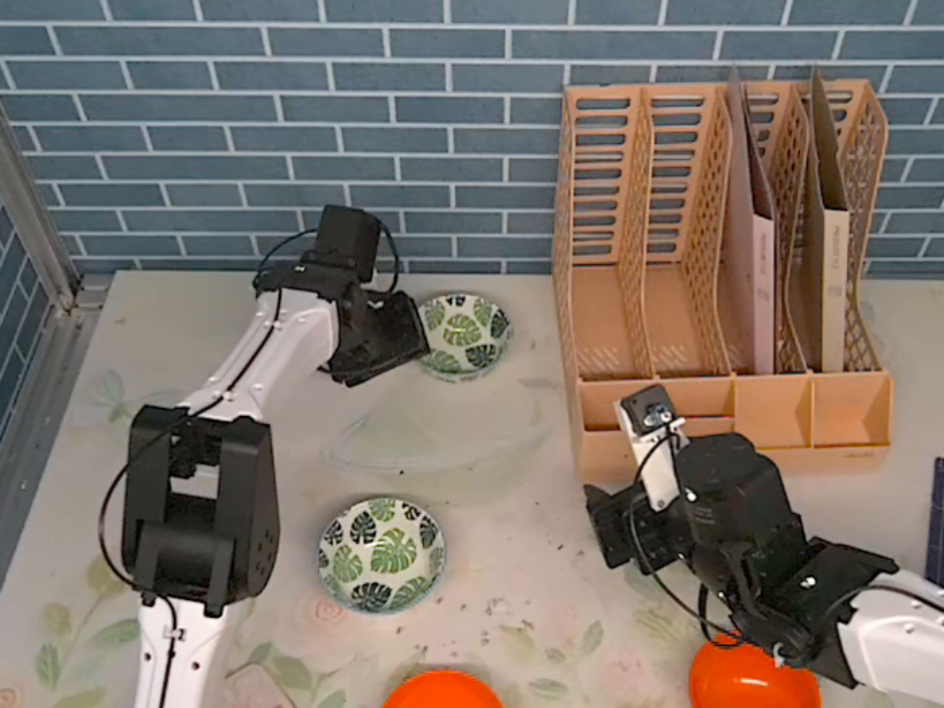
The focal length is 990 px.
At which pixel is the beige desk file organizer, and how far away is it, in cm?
(698, 229), 117.1 cm
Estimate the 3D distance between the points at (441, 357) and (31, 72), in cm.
52.8
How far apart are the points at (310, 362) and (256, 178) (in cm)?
44.2
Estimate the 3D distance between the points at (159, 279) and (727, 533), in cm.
82.4
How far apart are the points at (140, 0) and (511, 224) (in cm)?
46.9
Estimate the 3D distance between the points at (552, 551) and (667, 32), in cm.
53.6
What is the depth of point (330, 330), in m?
0.82
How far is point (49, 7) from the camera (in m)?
0.99
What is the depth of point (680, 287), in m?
1.24
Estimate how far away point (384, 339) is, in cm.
98.3
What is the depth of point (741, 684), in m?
0.87
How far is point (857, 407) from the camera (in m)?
1.08
